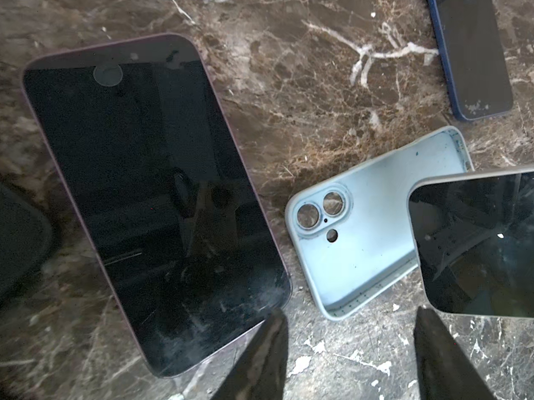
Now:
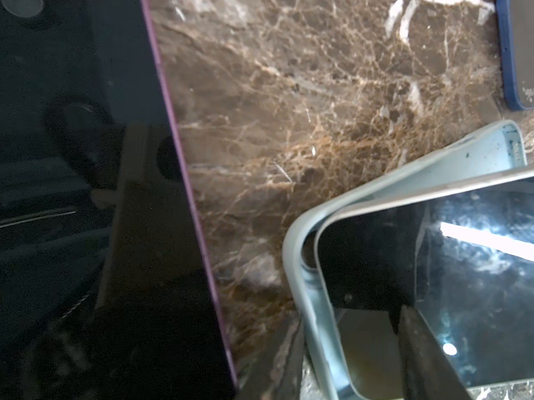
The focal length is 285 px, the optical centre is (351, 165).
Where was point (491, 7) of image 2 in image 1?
[435, 52]
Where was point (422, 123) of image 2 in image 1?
[381, 137]
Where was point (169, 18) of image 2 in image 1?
[226, 95]
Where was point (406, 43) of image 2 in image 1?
[366, 87]
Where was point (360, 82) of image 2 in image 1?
[334, 115]
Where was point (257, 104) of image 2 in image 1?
[271, 133]
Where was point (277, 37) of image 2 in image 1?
[281, 96]
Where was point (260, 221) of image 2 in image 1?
[275, 198]
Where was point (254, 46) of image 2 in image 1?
[269, 102]
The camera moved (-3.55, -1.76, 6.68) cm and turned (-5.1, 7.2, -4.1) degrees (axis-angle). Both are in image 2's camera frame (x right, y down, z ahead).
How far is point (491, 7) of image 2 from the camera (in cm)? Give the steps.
Match in image 1: (435, 52)
Lens distortion: small, but non-square pixels can throw off triangulation
Depth: about 16.7 cm
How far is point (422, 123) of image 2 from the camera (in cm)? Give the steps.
Match in image 1: (381, 137)
Lens distortion: small
Without the rotation = (381, 137) rotated by (5.1, -7.2, 4.1) degrees = (348, 112)
Disparity in x = 348 - 422 = -74 px
Pixels from centre = 348 - 351 = -3 px
Depth = (focal length * move right - pixels from centre * move ahead) / disparity = (285 * (-3.55) - (-3) * 6.68) / (-74) = (-1011.75 - (-20.04)) / (-74) = -991.71 / (-74) = 13.4 cm
